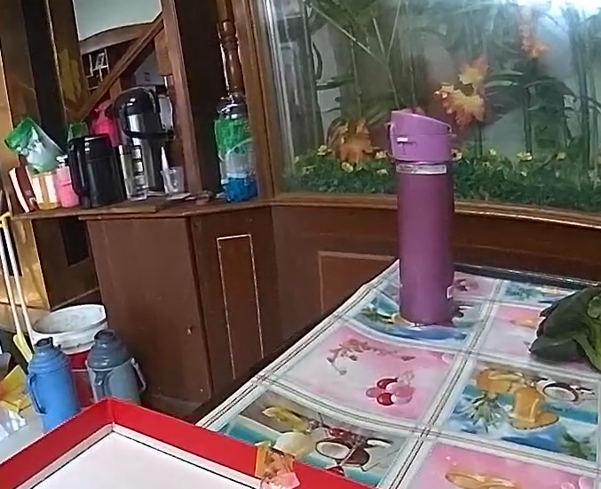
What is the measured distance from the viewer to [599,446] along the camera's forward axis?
351 millimetres

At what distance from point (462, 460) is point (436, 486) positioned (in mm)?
36

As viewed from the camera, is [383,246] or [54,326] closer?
[383,246]

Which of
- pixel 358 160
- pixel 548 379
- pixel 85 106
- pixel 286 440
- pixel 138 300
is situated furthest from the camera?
pixel 85 106

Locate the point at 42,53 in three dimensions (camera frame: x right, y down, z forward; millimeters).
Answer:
(-986, -834, 1976)

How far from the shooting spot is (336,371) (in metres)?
0.48

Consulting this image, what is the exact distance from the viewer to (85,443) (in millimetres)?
340

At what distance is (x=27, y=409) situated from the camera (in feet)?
6.09

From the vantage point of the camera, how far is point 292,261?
1.61 metres

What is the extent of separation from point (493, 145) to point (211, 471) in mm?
1289

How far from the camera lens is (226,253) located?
5.222ft

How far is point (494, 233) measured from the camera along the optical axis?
1.32 m

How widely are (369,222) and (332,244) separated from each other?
132mm

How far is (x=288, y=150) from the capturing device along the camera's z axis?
1.61m

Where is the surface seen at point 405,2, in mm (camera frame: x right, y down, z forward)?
(306, -659, 1365)

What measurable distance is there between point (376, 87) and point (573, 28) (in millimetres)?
578

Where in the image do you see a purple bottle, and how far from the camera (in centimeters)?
(423, 219), 56.9 centimeters
